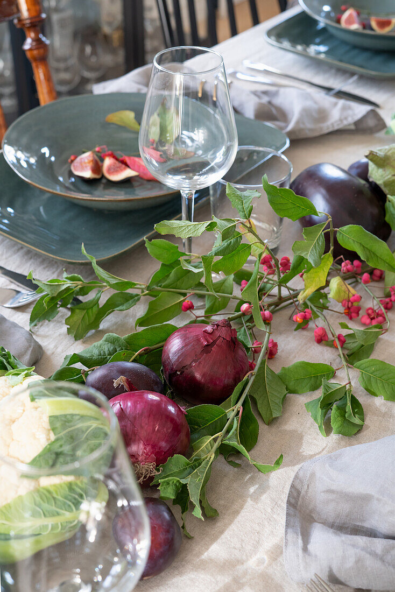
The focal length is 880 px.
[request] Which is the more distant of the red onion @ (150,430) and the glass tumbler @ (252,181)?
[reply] The glass tumbler
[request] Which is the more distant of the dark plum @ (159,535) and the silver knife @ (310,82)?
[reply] The silver knife
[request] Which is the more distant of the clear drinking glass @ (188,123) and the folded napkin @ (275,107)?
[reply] The folded napkin
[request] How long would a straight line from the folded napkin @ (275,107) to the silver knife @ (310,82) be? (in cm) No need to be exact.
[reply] About 10 centimeters
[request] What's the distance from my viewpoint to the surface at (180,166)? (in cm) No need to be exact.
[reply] About 80 centimeters
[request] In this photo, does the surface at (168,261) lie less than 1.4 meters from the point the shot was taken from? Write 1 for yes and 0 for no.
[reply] 1
